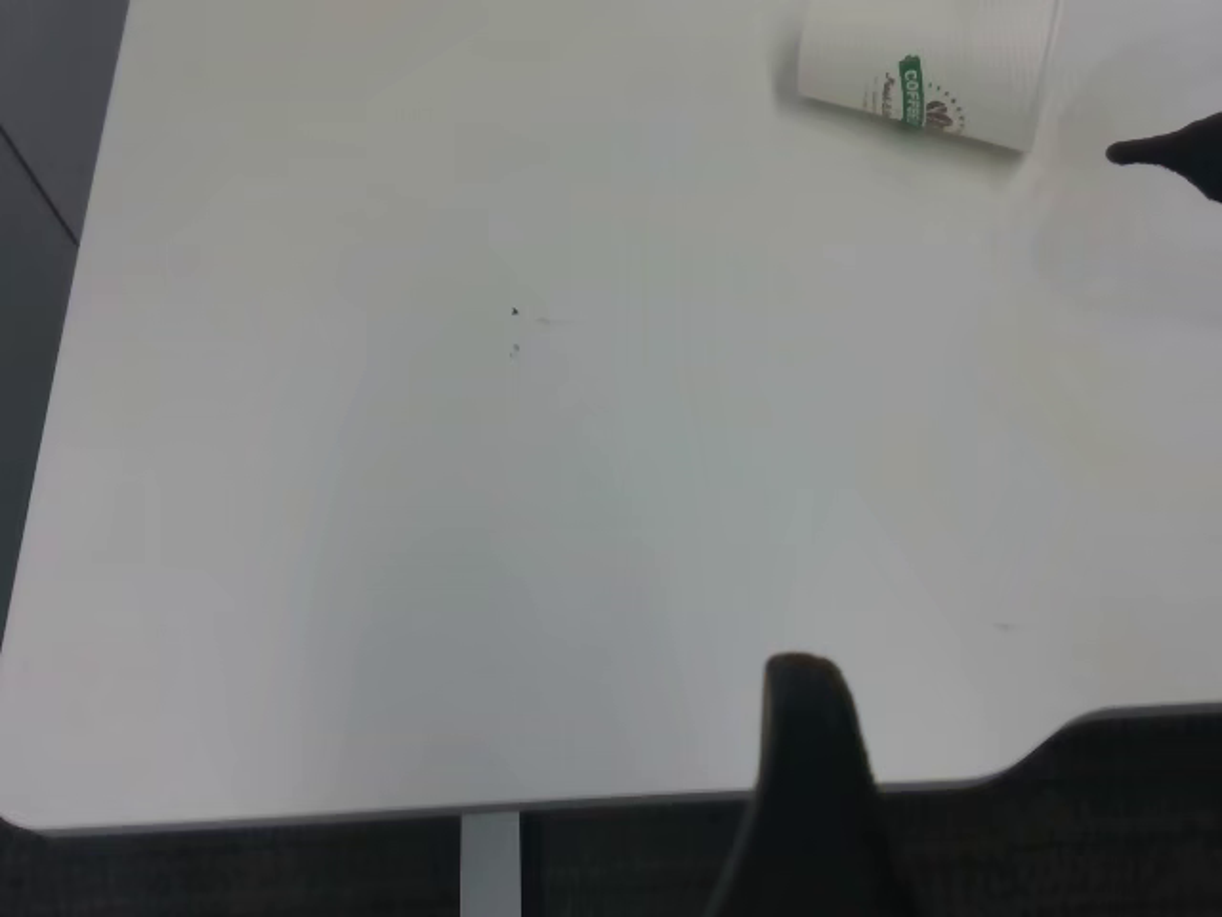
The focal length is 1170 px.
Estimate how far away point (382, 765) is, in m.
0.480
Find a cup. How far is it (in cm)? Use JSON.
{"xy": [930, 77], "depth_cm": 58.2}
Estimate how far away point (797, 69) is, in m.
0.613
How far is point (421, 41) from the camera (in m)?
0.662
